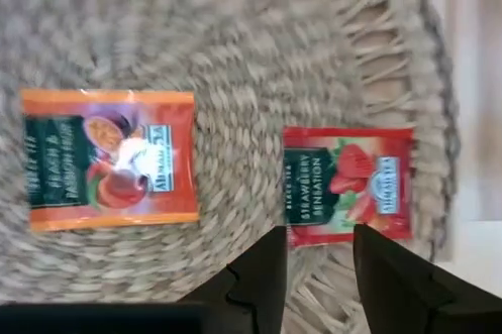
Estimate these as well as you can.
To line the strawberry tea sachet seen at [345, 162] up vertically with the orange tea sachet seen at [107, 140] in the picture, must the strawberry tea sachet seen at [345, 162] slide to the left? yes
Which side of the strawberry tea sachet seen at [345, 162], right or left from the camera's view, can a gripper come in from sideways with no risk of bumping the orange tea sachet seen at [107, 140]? right
